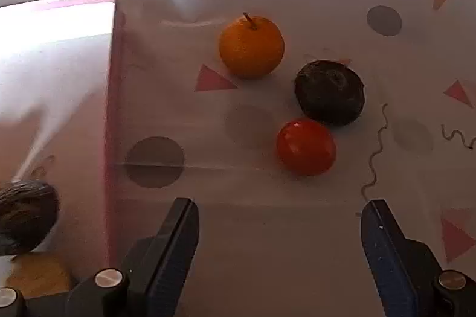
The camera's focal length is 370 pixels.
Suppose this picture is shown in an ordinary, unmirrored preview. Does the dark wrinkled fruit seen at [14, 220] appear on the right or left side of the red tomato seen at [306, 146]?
left
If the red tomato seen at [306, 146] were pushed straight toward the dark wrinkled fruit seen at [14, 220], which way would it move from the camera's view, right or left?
left
